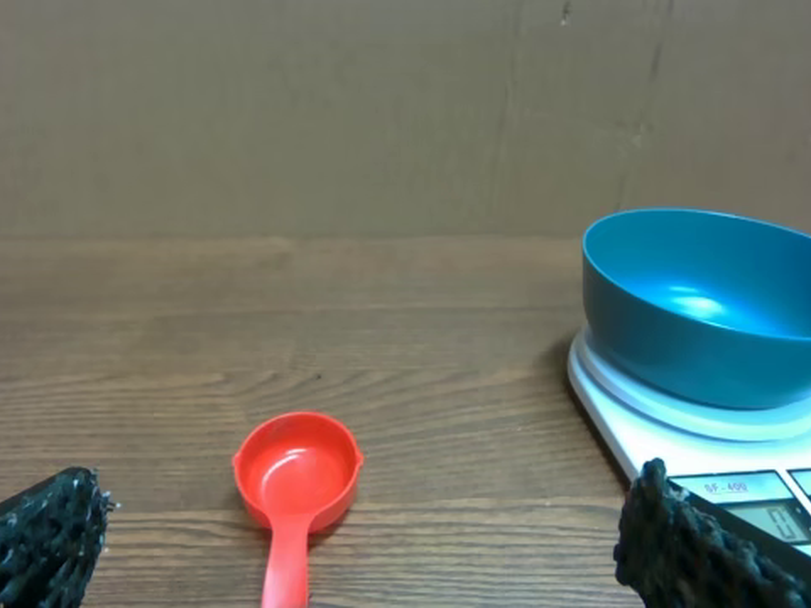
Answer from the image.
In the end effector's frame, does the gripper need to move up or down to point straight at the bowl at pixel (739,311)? Down
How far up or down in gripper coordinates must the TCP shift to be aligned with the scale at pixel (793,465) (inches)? 5.4 in down
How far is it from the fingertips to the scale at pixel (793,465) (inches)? 12.2 in
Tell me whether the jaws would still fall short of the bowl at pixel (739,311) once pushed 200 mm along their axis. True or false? True
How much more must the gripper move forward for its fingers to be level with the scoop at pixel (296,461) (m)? 0.170 m
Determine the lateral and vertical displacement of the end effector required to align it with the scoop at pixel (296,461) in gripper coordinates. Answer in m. 0.042 m to the left, then 0.145 m down
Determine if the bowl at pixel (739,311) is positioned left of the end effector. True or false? False
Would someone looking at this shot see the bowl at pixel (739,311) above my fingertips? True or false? True
